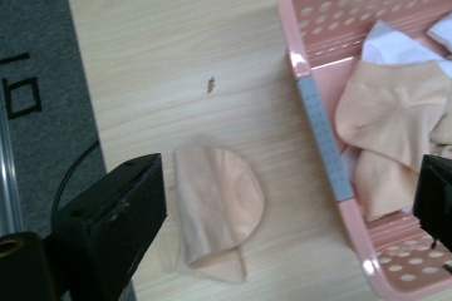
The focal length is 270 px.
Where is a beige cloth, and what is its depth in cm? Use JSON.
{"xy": [220, 197], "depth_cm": 23.6}
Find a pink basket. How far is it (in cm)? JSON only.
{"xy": [328, 25], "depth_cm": 23.5}
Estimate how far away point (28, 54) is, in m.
0.909
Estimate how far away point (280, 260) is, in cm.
23.9
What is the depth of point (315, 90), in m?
0.168
